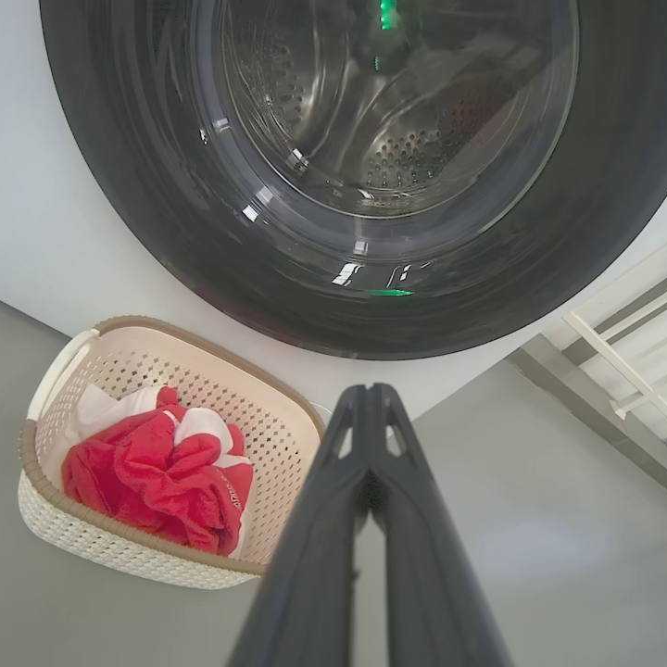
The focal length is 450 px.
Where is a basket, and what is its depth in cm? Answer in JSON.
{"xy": [134, 353], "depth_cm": 49.2}
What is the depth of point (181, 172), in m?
0.371
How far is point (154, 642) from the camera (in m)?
0.420
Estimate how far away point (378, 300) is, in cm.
43.0
